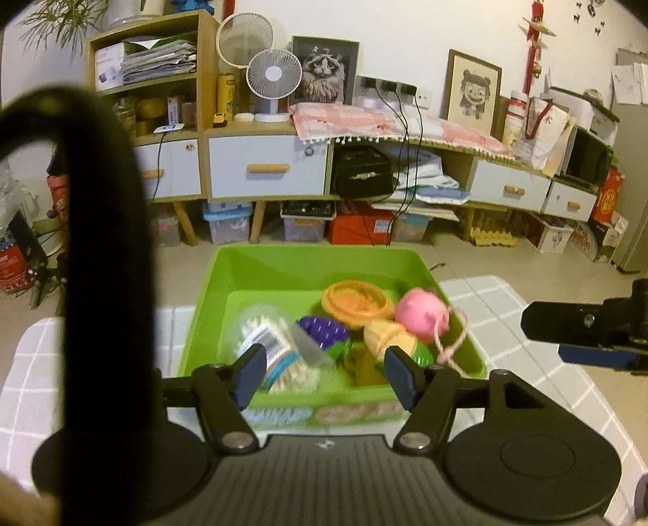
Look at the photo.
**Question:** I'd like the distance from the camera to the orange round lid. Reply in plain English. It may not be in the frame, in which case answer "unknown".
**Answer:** About 33.0 cm from the camera.

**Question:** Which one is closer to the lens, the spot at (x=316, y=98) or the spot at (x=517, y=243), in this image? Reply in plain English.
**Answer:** That's the spot at (x=316, y=98).

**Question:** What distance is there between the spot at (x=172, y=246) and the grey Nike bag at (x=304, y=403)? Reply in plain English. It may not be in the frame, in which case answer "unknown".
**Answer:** unknown

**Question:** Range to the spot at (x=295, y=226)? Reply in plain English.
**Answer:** 104.6 cm.

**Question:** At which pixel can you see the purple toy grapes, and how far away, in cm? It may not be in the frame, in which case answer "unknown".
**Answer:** (x=324, y=332), 28.0 cm

